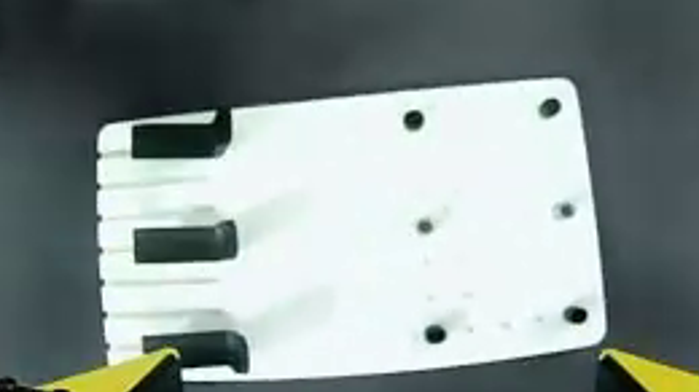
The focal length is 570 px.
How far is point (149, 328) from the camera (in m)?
0.305
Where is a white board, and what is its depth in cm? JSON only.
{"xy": [415, 224], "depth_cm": 31.6}
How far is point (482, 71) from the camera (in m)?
0.339
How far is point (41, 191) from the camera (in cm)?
32.5
